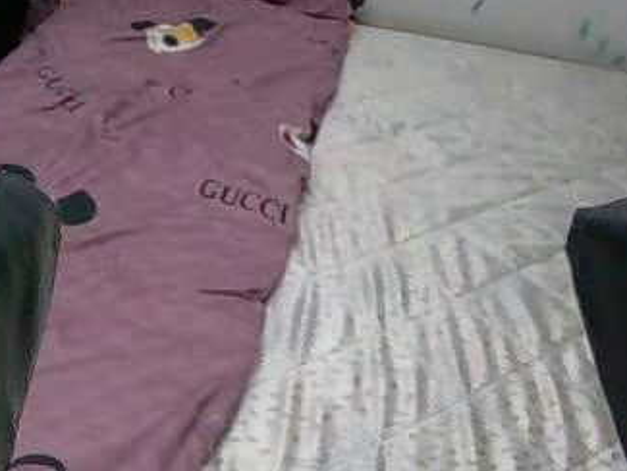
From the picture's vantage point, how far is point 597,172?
1043 mm

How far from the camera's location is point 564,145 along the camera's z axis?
3.587 feet

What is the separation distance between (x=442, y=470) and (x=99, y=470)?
251 millimetres

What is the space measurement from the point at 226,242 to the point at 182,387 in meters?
0.196

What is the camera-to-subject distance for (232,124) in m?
0.931

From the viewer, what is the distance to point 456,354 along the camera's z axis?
2.325ft

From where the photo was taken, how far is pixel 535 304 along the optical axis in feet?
2.588

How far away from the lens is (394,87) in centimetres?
116.2

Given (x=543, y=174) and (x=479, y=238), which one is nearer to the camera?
(x=479, y=238)

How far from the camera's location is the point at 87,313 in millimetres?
655

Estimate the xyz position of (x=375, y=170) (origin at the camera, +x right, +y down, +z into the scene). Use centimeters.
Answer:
(7.4, -7.9, 95.2)

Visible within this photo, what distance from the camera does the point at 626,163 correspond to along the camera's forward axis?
1.085 metres

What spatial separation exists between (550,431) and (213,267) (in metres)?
0.319

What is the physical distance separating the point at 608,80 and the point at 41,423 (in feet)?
3.649

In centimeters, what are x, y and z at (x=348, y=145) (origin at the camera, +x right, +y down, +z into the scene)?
(4.4, -11.4, 99.2)

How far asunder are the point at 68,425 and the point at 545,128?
816mm

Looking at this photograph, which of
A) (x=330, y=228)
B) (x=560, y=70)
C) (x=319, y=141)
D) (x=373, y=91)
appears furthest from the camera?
(x=560, y=70)

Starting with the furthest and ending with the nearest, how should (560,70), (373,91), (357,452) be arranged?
(560,70), (373,91), (357,452)

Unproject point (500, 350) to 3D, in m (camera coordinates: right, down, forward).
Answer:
(0.167, 0.102, 0.724)

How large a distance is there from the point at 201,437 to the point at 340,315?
0.202 meters

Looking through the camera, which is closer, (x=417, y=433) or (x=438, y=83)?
(x=417, y=433)

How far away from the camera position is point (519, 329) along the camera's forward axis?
754 mm

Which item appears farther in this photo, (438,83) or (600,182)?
(438,83)
